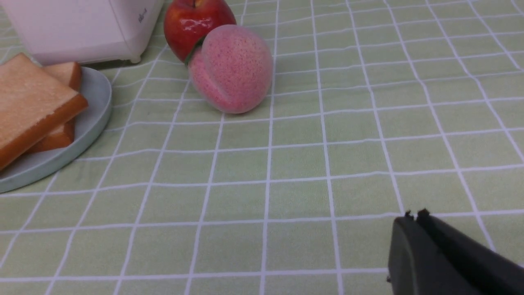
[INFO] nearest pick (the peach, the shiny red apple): The peach
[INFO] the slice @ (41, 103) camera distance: 35.6 cm
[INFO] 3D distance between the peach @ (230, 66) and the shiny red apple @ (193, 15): 10.4 cm
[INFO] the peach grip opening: 7.3 cm
